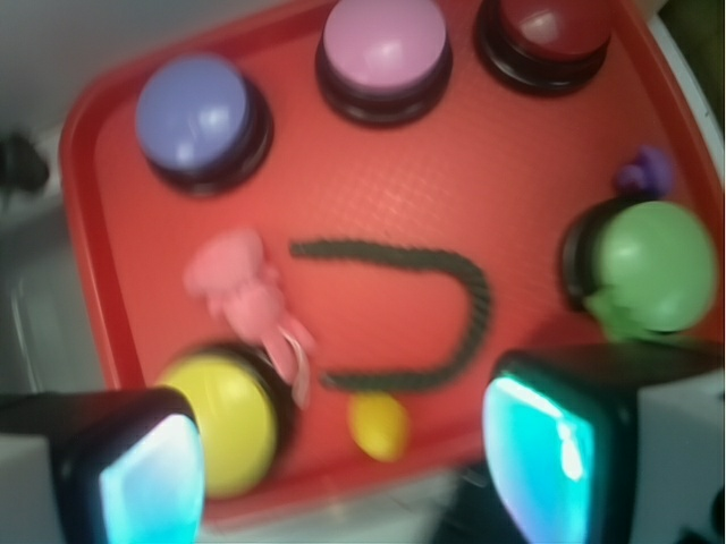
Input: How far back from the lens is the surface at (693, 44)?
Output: It's about 22.8 centimeters away.
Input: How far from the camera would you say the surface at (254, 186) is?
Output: I'd estimate 24.2 centimeters.
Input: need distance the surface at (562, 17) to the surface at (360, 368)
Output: That's roughly 24.8 centimeters.
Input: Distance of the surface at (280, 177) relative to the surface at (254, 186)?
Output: About 1.8 centimeters.
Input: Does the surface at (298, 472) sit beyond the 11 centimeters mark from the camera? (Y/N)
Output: Y
